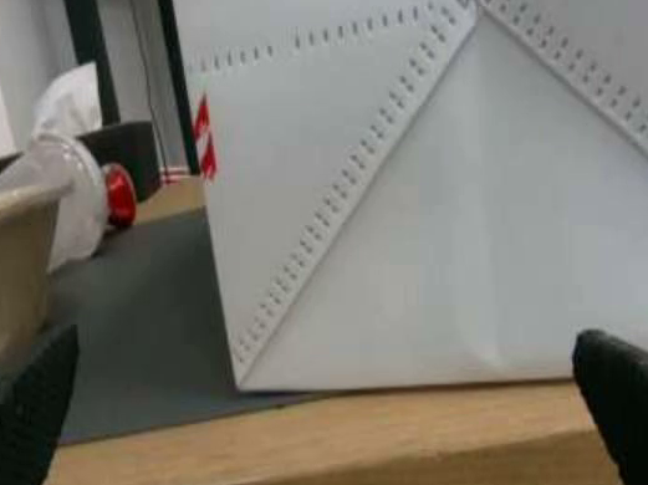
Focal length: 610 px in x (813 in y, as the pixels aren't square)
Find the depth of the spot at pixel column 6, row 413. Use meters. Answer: 0.085 meters
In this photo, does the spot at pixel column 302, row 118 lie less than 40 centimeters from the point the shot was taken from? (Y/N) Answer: Y
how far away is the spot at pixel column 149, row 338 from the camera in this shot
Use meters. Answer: 0.282 meters
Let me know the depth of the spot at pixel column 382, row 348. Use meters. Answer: 0.194 meters
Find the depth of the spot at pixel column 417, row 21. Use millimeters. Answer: 178 millimeters
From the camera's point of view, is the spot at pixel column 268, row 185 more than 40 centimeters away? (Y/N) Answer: N
